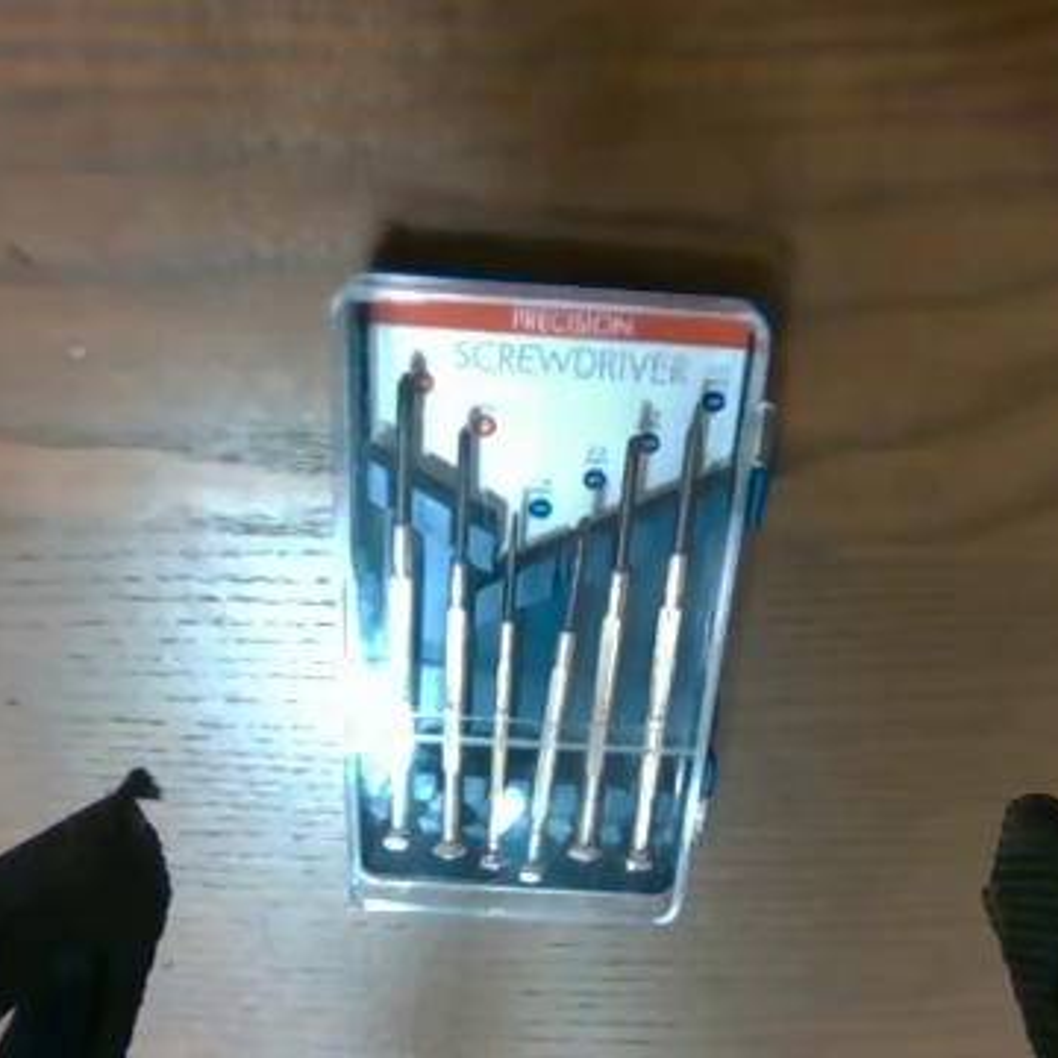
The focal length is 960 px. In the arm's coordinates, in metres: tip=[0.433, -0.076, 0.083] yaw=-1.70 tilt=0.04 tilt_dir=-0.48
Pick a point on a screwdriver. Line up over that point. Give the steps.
Screwdriver: pixel (574, 574)
Going straight down, the gripper lands at: (565, 531)
Offset right in the image ≈ 0.001 m
Offset up in the image ≈ -0.008 m
Image right, in the arm's axes = (cos(yaw), sin(yaw)) = (cos(-1.70), sin(-1.70)) = (-0.129, -0.992)
Image up, in the arm's axes = (-sin(yaw), cos(yaw)) = (0.992, -0.129)
Move = offset right × image right + offset up × image up = 0.001 × (-0.129, -0.992) + (-0.008) × (0.992, -0.129) = (-0.008, 0.000) m
Goal = tip + move = (0.433, -0.076) + (-0.008, 0.000) = (0.425, -0.076) m
Length of the move = √((-0.008)² + 0.000²) = 0.008 m
Lined up to begin with (within 0.02 m)? 0.008 < 0.02, so yes
